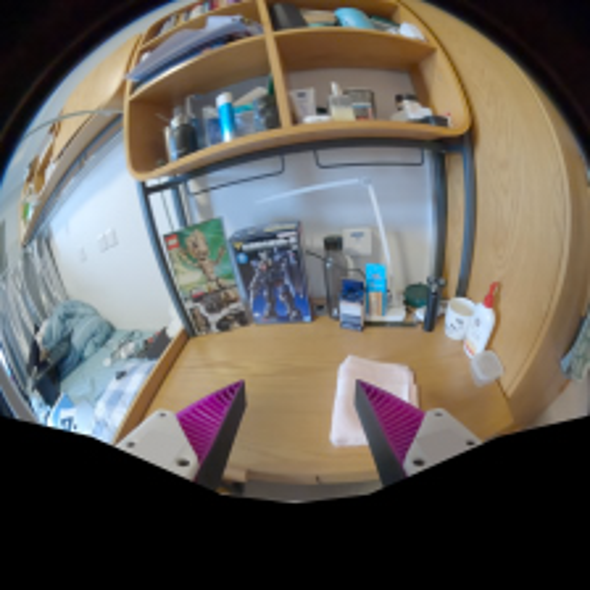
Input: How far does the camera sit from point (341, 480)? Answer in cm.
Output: 32.9 cm
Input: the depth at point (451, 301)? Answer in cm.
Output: 54.6 cm
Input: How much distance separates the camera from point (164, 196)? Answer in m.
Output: 0.723 m
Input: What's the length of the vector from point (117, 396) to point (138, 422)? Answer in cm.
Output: 23.6 cm
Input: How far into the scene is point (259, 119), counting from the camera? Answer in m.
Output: 0.379 m
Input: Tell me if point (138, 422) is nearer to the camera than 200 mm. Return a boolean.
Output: false
